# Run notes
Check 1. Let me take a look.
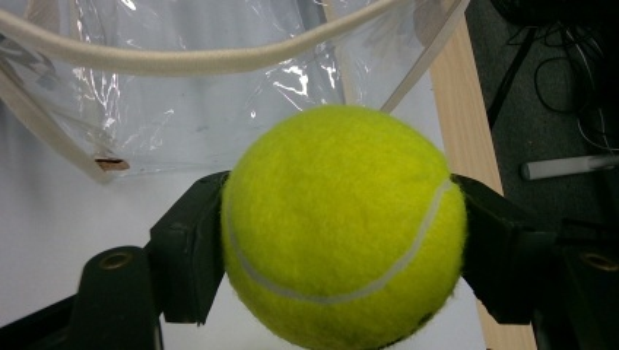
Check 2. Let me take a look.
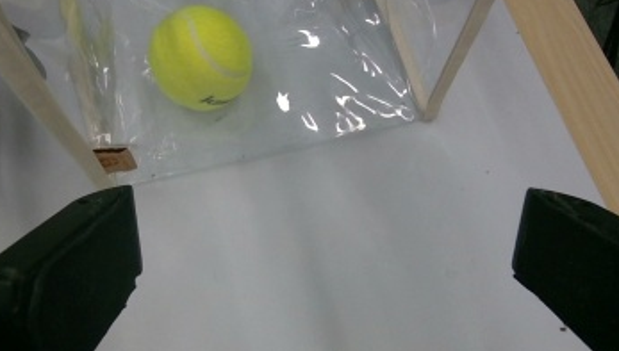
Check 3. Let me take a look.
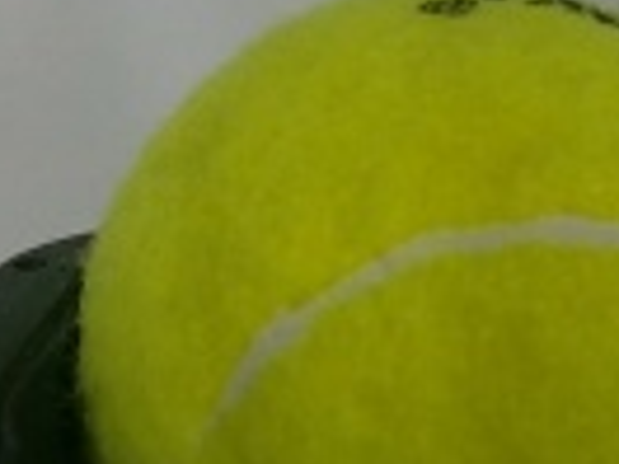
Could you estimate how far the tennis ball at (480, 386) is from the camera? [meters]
0.06
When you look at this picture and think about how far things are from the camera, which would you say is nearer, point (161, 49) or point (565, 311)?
point (565, 311)
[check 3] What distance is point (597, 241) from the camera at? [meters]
0.06
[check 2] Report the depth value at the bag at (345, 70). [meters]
0.31
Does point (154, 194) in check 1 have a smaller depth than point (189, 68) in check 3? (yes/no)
no
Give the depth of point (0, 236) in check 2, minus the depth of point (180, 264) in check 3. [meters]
0.17
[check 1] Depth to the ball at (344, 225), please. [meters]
0.07
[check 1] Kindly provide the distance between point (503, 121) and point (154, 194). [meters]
1.40
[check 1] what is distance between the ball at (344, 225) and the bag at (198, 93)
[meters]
0.28
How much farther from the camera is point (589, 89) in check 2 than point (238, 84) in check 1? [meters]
0.05
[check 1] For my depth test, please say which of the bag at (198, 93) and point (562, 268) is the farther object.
bag at (198, 93)
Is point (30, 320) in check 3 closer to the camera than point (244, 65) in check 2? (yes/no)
yes
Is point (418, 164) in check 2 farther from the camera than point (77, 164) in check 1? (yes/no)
yes
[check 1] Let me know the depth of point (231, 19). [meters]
0.32
